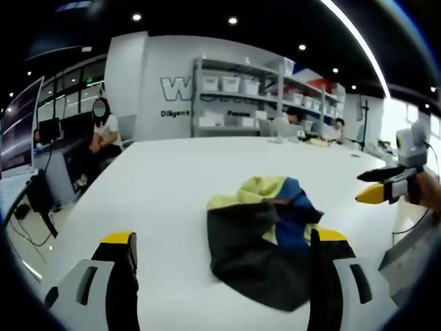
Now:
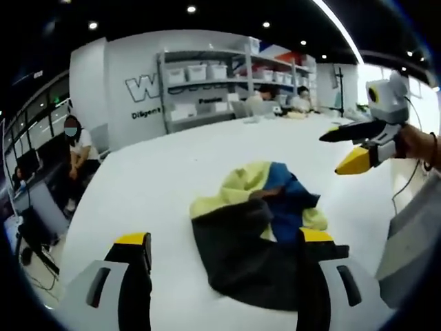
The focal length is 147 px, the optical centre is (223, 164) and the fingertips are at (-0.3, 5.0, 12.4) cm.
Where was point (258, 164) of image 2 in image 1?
[274, 177]
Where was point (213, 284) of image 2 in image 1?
[214, 270]
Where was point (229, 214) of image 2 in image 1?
[241, 211]
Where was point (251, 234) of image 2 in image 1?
[255, 232]
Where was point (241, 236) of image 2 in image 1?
[246, 233]
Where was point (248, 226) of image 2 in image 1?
[254, 225]
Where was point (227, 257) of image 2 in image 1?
[233, 247]
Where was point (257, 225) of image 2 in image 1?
[262, 225]
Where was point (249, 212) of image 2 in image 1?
[257, 213]
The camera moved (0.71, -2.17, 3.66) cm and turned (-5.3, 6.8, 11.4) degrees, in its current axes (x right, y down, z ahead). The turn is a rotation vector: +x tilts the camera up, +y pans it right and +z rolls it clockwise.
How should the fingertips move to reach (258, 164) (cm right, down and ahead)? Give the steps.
In image 1: (274, 177)
Lens distortion: small
With the camera's turn undone = (274, 177) rotated by (5.3, -6.8, -11.4) degrees = (255, 155)
Disparity in y = 155 - 164 = -9 px, too small to triangulate
Depth ≈ 29.6 cm
Right of the camera = (x - centre x) · depth / focal length = (258 - 223) · 29.6 / 147 = 7.0 cm
Down from the camera = (y - centre y) · depth / focal length = (164 - 164) · 29.6 / 147 = 0.0 cm
From the fingertips = (right, down, depth) - fingertips = (7.0, 0.0, 29.6) - (-0.3, 5.0, 12.4) = (7.3, -5.0, 17.2) cm
Between the fingers? no
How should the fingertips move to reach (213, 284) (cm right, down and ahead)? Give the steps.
In image 1: (214, 270)
Lens distortion: too large to triangulate
Depth ≈ 13.0 cm
Right of the camera ≈ -1.2 cm
Down from the camera ≈ 14.1 cm
From the fingertips = (right, down, depth) - fingertips = (-1.2, 14.1, 13.0) - (-0.3, 5.0, 12.4) = (-0.9, 9.1, 0.6) cm
Between the fingers? no
